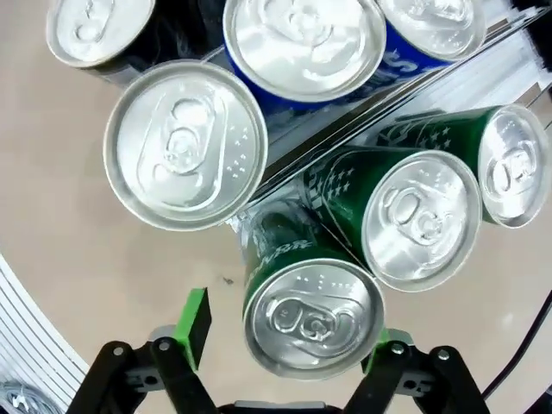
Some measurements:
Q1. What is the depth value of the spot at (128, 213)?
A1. Estimated at 0.233 meters.

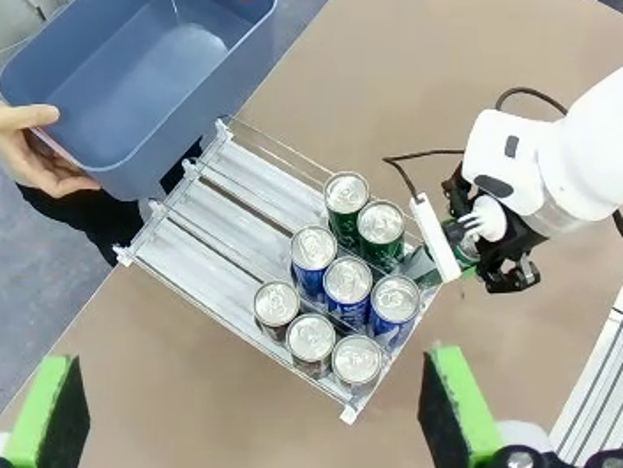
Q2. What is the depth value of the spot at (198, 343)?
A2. Estimated at 0.797 meters.

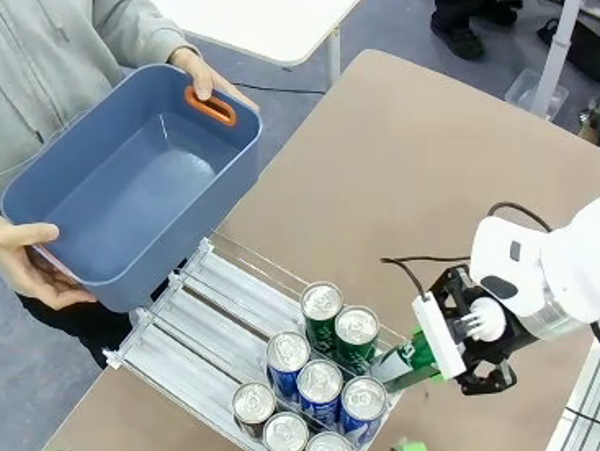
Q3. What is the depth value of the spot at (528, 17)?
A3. Estimated at 2.585 meters.

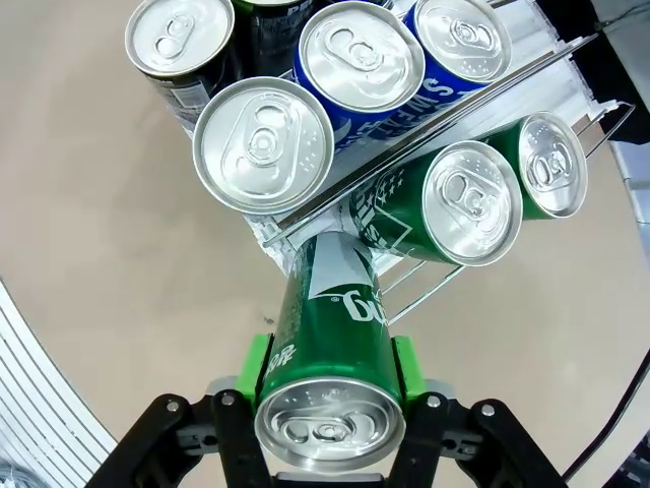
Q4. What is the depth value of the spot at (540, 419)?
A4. Estimated at 0.331 meters.

